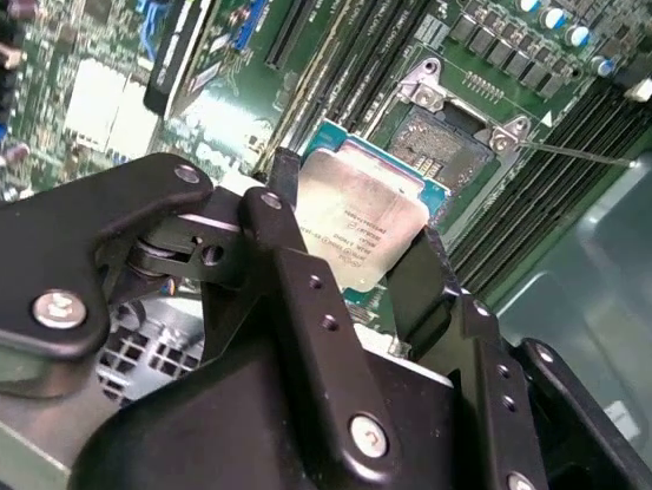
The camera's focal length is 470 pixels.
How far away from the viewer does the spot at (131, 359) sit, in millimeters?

318 mm

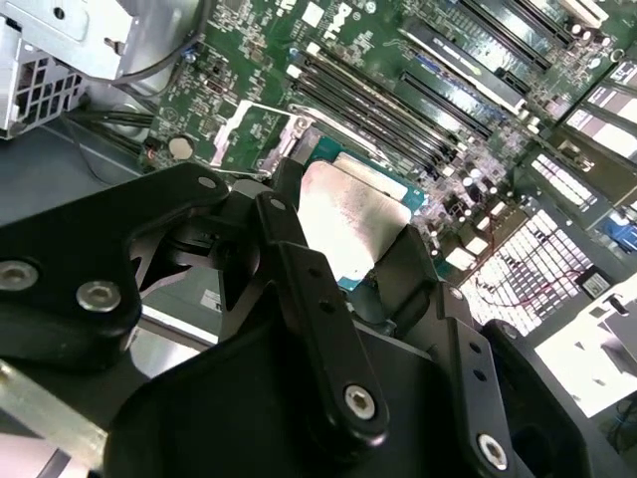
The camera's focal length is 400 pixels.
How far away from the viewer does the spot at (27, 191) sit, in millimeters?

266 mm

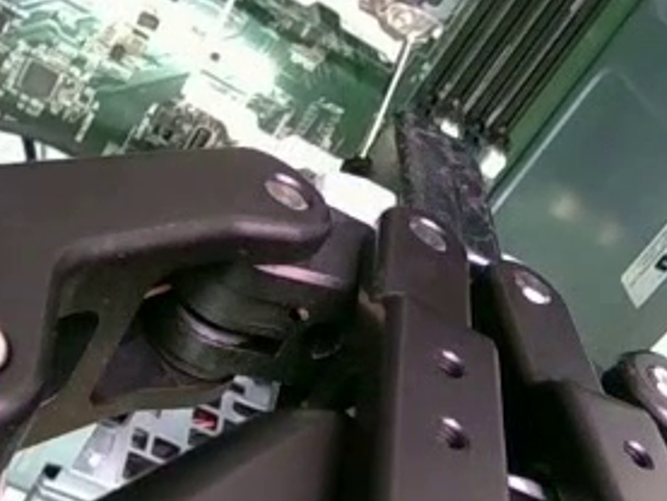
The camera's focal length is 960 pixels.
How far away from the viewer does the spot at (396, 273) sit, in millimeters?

116 mm

